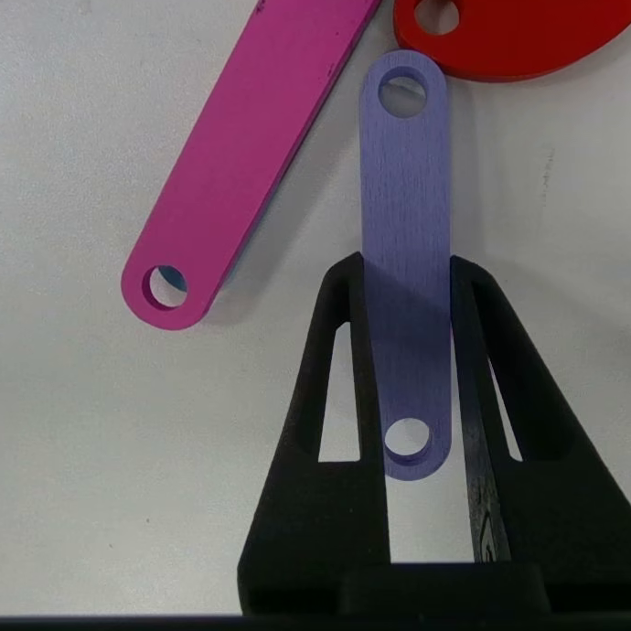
If the photo were rotated 180 degrees, would the short purple strip @ (404, 183) be to the left or right of the red C-curve?
Right.
With y measured downward from the top of the image, whose center has the higher y number, the slanted pink strip @ (250, 145) or the red C-curve?
The slanted pink strip.
If the short purple strip @ (404, 183)'s image x-coordinate (increasing rightward) were mistakenly reported using the red C-curve's, would the value be too small or too large?
Too large.
